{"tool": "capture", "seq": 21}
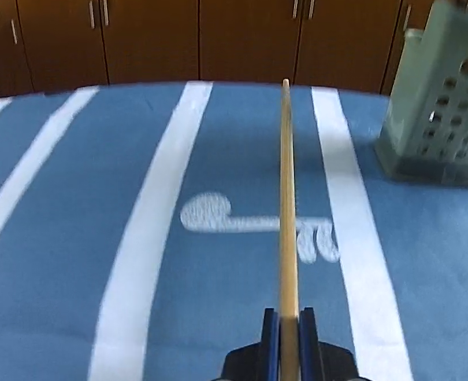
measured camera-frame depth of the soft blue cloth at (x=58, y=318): 17 centimeters.
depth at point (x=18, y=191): 25 centimeters.
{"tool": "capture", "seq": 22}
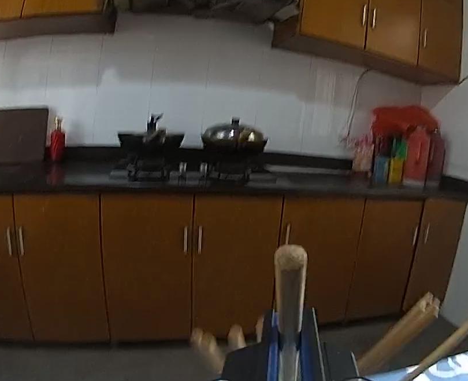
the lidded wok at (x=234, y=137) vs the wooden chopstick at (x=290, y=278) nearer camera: The wooden chopstick.
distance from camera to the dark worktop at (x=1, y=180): 132 centimeters.
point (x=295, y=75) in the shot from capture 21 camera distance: 140 centimeters.
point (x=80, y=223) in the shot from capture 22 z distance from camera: 134 centimeters.
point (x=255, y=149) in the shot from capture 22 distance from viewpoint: 169 centimeters.
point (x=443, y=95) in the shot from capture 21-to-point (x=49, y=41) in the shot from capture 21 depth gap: 105 centimeters.
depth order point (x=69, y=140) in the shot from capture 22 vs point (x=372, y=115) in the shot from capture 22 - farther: Point (x=372, y=115) in the shot from capture 22.
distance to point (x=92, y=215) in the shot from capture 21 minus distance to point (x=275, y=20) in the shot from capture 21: -101 centimeters.
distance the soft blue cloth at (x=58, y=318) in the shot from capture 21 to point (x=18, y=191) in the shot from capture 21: 13 centimeters.
